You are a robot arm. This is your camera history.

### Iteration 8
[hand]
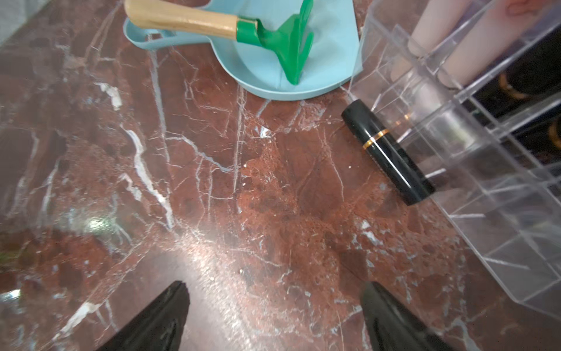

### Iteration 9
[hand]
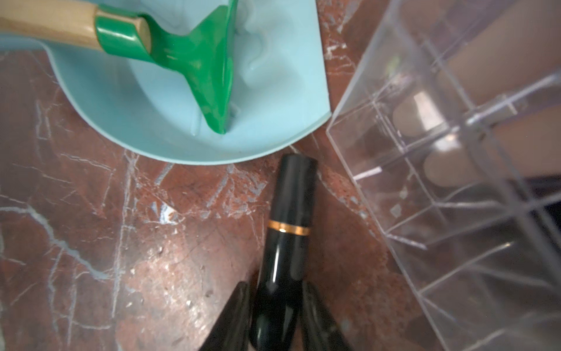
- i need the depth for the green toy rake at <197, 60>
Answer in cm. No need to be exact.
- Approximately 10 centimetres
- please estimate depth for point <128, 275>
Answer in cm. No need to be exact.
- Approximately 11 centimetres
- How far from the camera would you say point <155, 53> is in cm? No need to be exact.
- Approximately 10 centimetres
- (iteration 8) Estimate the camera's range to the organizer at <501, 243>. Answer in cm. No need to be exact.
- Approximately 13 centimetres
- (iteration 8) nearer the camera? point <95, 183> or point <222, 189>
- Point <222, 189>
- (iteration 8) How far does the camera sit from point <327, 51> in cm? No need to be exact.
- Approximately 18 centimetres
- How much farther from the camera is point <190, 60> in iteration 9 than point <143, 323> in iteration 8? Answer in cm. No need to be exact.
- 3 centimetres
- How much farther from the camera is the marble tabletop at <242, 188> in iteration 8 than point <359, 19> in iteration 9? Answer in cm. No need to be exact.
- 6 centimetres
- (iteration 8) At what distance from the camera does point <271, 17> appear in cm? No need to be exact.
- Approximately 20 centimetres
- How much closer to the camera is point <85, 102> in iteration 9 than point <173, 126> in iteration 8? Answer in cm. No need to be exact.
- 11 centimetres
